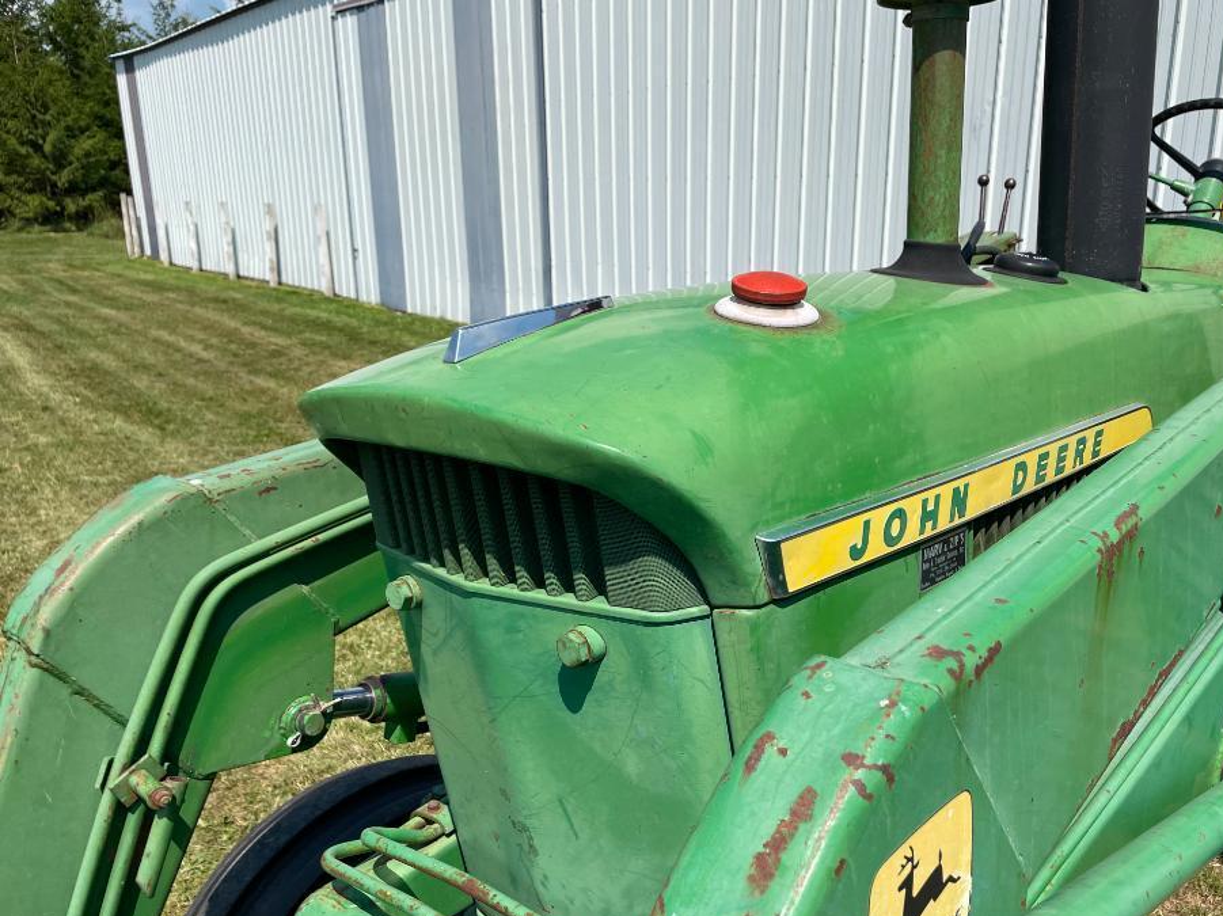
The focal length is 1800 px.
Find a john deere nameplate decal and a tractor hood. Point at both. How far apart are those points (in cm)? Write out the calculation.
John deere nameplate decal: pixel (939, 504), depth: about 262.5 cm
Tractor hood: pixel (789, 395), depth: about 242.7 cm
Offset in the image plane: about 27.2 cm
Depth offset = 262.5 - 242.7 = 19.8 cm
Total distance = sqrt(offset in the image plane^2 + depth offset^2) = sqrt(27.2^2 + 19.8^2) = 33.6 cm
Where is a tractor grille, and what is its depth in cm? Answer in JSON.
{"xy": [523, 532], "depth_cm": 247.6}
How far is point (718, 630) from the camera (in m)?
2.388
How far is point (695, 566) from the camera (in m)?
2.358
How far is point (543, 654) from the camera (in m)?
2.525
